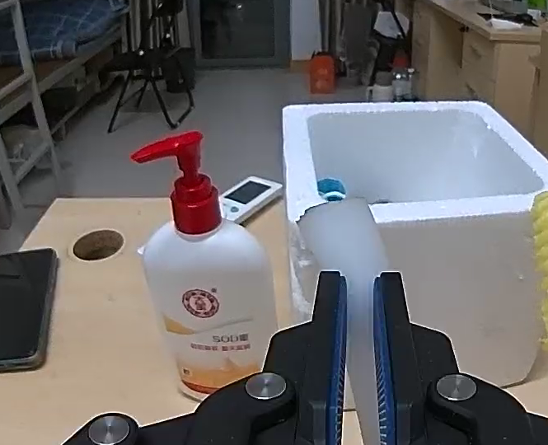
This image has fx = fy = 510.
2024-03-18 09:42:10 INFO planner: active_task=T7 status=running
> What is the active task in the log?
The active task is T7.
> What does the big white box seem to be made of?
It seems to be made of white foam.
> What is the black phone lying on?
The wooden table
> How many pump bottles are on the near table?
One
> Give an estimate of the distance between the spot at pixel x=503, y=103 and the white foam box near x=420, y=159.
About 1.422 metres.
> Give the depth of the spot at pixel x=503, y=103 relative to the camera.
About 1.604 metres.
